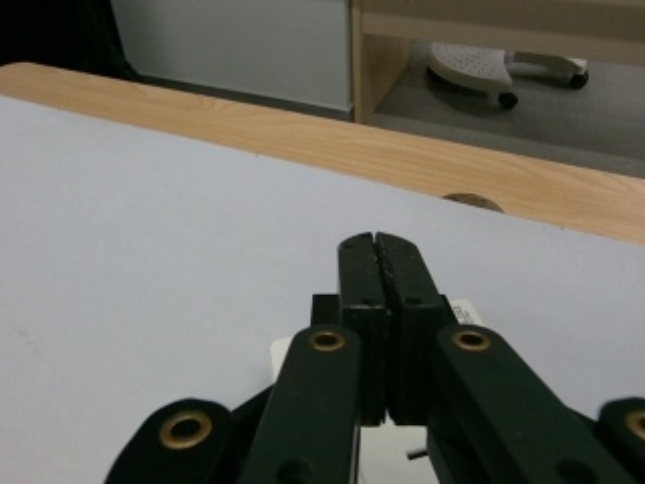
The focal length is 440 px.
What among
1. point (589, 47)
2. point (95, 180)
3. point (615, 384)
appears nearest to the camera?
point (615, 384)

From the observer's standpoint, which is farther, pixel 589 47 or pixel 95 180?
pixel 589 47

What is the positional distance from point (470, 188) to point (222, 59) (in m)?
1.408

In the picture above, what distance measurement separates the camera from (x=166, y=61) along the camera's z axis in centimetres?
160.5

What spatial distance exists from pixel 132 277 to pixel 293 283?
8.6 cm

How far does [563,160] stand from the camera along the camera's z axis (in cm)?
134.7

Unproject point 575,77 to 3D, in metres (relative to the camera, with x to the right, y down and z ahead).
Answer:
(0.983, -0.638, 1.660)

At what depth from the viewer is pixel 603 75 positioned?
1.757 m

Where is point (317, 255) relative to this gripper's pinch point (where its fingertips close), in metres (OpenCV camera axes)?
(-0.015, 0.001, 0.126)

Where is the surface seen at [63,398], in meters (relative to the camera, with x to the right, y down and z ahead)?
(-0.109, 0.066, 0.186)

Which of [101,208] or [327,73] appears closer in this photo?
[101,208]

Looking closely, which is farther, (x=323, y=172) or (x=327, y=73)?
(x=327, y=73)

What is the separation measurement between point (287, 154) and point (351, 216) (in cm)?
11.4

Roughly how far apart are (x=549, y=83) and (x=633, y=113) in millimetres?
335

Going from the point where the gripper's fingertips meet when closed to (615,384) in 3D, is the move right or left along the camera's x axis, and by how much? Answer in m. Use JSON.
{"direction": "right", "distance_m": 0.108}

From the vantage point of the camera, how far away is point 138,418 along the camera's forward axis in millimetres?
178

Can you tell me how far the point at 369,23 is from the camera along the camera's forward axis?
1.265 metres

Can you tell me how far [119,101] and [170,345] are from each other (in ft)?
1.042

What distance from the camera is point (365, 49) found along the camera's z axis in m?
1.368

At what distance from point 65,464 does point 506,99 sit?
1.723 m

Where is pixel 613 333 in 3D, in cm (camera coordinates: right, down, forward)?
(13.1, 4.1, 19.2)

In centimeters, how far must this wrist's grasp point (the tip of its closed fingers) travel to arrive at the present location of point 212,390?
10.8

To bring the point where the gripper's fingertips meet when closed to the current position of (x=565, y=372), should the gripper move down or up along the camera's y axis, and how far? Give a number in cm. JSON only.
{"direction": "down", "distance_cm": 4.8}

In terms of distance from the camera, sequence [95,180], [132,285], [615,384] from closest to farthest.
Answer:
[615,384] < [132,285] < [95,180]

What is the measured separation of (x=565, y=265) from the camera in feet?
0.728

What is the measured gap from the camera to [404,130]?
151.7 cm

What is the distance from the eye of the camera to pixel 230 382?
187 mm
